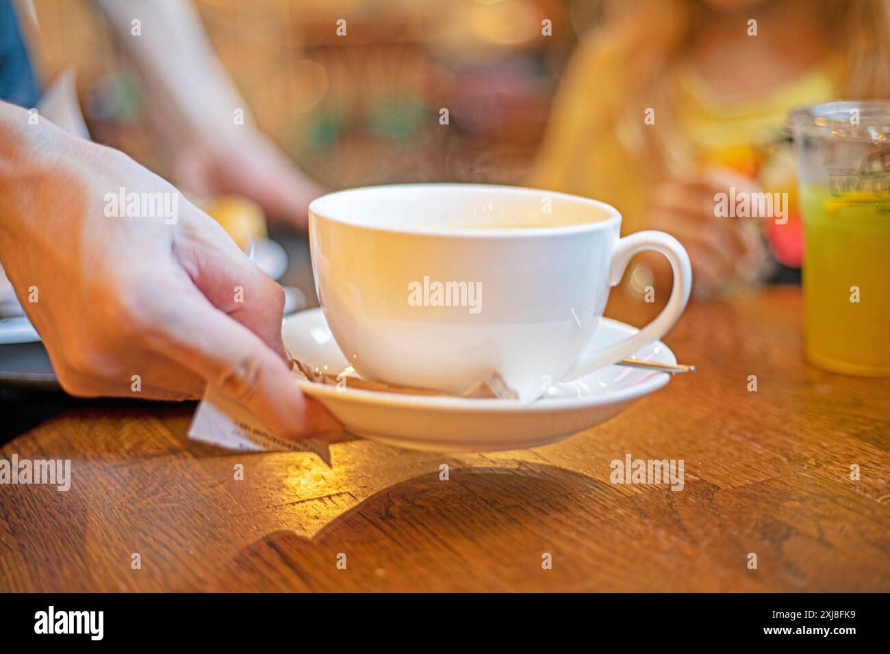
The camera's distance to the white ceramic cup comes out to 19.1 inches.
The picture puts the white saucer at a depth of 18.2 inches.
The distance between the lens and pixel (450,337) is 19.5 inches.
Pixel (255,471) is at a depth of 21.1 inches.
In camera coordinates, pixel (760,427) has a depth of 22.7 inches.
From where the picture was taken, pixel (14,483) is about 20.7 inches away.
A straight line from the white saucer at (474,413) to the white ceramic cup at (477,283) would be 2.1 inches long.
